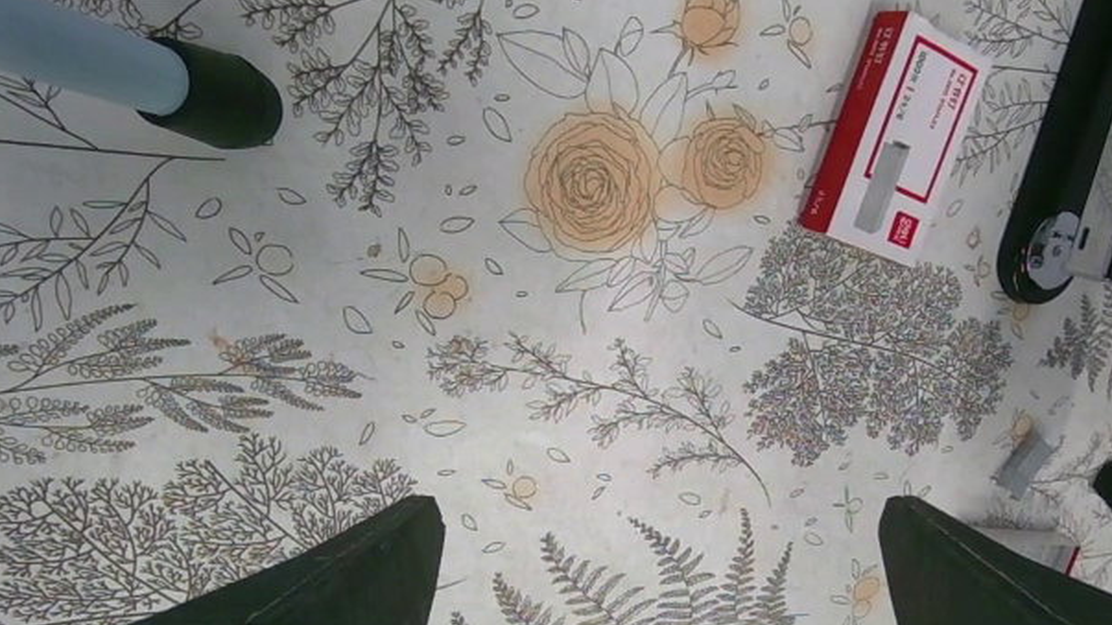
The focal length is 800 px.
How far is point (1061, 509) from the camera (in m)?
0.36
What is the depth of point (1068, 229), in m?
0.29
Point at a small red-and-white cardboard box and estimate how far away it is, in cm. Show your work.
Location: (915, 89)
Endpoints: (857, 245), (936, 30)
Apparent size = √((936 - 857)² + (245 - 30)²) = 229 px
Actual size ≈ 6.6 cm
Distance = focal length × actual size / apparent size = 800 × 6.6 / 229 = 23.1 cm
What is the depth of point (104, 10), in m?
0.17
